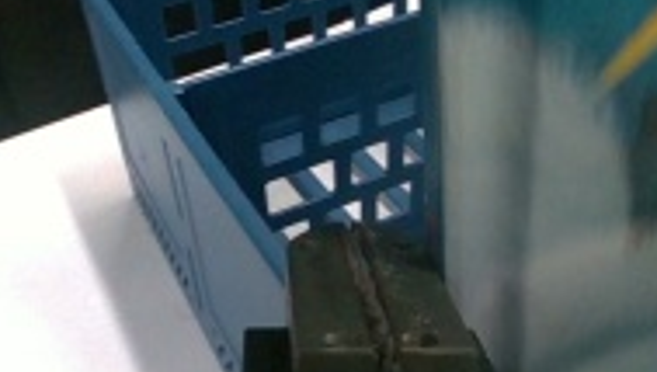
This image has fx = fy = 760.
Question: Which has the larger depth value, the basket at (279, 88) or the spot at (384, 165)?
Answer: The spot at (384, 165) is the farther one.

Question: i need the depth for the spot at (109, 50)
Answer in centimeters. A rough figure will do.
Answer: It's 22 centimeters away.

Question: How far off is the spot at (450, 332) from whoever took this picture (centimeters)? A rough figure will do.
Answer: Approximately 8 centimeters.

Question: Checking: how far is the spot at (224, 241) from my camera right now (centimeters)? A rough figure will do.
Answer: I'd say 16 centimeters.

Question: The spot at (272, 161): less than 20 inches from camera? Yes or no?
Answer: yes

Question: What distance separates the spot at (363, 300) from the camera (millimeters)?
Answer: The depth is 85 millimeters.

